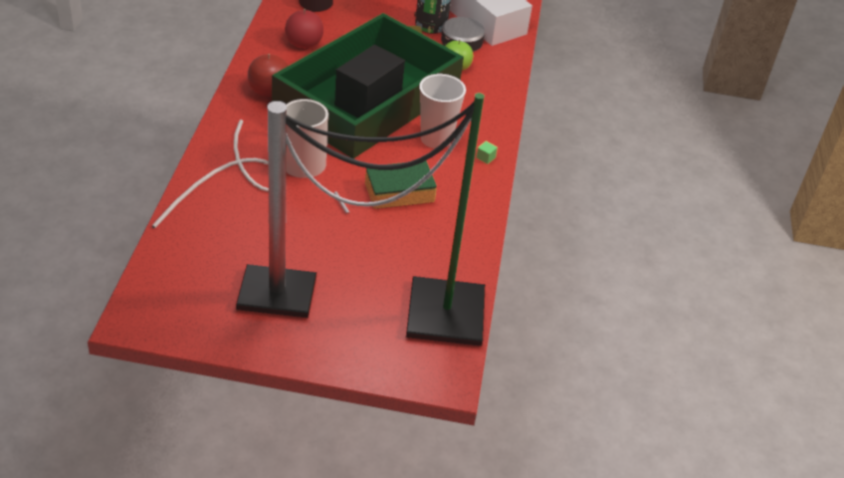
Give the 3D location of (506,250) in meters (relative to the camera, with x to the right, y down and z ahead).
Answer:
(0.226, 0.031, 2.995)

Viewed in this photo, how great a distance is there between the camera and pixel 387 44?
2.178 metres

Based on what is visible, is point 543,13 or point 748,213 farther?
point 543,13

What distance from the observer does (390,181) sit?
6.082 ft

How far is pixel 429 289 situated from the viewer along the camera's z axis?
1.713m

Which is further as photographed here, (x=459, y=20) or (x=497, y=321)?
(x=497, y=321)

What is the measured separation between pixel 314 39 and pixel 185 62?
4.763 ft

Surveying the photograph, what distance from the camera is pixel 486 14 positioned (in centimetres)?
221.8

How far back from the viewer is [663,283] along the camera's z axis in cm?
295.8

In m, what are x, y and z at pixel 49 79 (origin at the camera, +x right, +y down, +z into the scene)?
(-1.123, -0.481, 3.357)

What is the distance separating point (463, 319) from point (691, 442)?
112.5 cm

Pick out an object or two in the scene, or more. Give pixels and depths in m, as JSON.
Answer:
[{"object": "cube", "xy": [487, 152], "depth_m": 1.952}, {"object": "can", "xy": [463, 32], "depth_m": 2.203}]

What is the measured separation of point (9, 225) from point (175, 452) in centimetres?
86.3

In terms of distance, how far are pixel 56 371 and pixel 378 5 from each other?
3.676 ft

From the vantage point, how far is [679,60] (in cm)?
374.0

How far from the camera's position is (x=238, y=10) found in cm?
371.8

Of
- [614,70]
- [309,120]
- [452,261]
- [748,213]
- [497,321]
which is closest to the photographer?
[452,261]

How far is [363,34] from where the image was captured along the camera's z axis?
2123 millimetres
